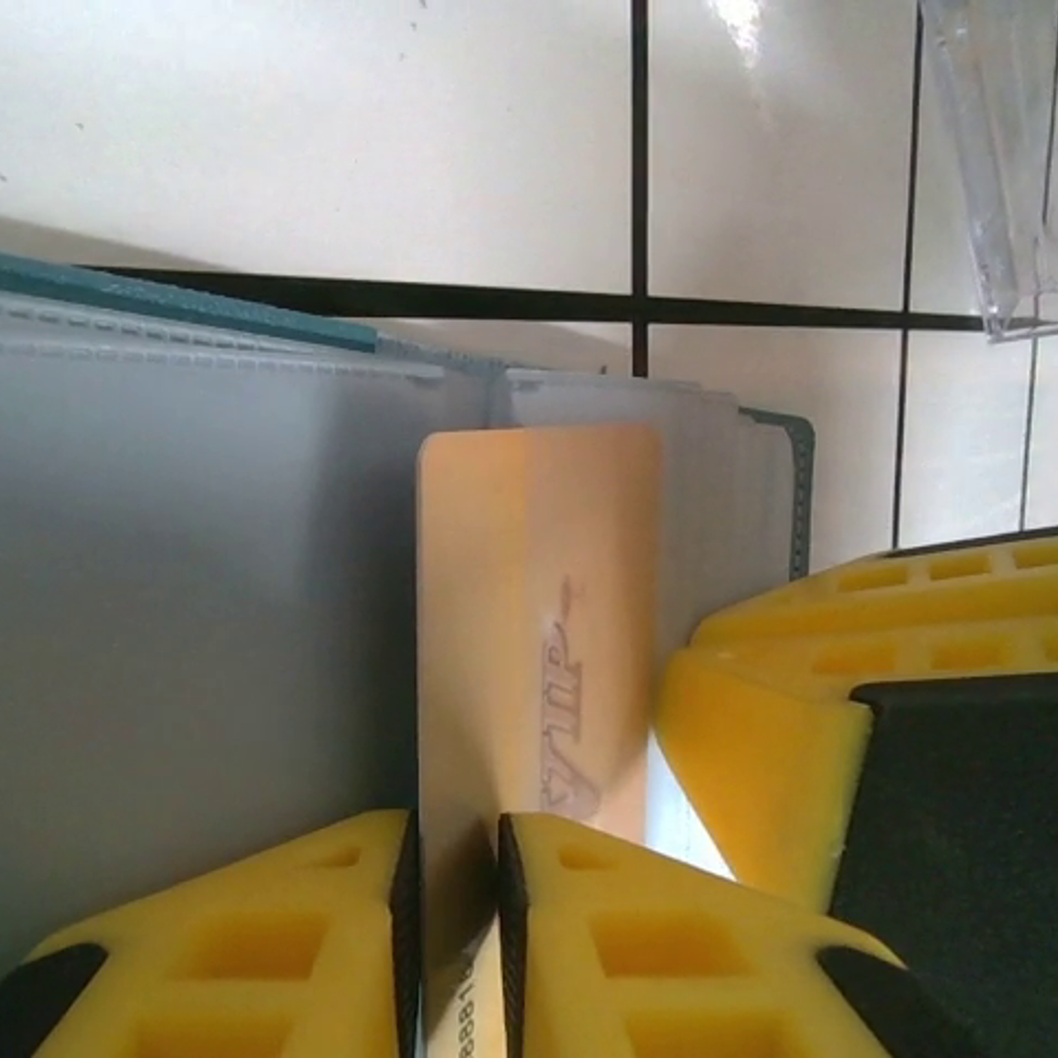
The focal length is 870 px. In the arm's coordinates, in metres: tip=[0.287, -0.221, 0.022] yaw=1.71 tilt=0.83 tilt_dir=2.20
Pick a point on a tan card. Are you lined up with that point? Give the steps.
Tan card: at (538, 640)
Going straight down, the gripper lands at: (463, 851)
Gap right in the image ≈ 0.010 m
Gap up in the image ≈ 0.022 m
Image right, in the arm's axes = (cos(yaw), sin(yaw)) = (cos(1.71), sin(1.71)) = (-0.139, 0.990)
Image up, in the arm's axes = (-sin(yaw), cos(yaw)) = (-0.990, -0.139)
Move = gap right × image right + gap up × image up = 0.010 × (-0.139, 0.990) + 0.022 × (-0.990, -0.139) = (-0.023, 0.007) m
New position = tip + move = (0.287, -0.221) + (-0.023, 0.007) = (0.264, -0.214) m
Distance to move = √((-0.023)² + 0.007²) = 0.024 m
Lined up (within 0.02 m)? 0.024 ≥ 0.02, so no
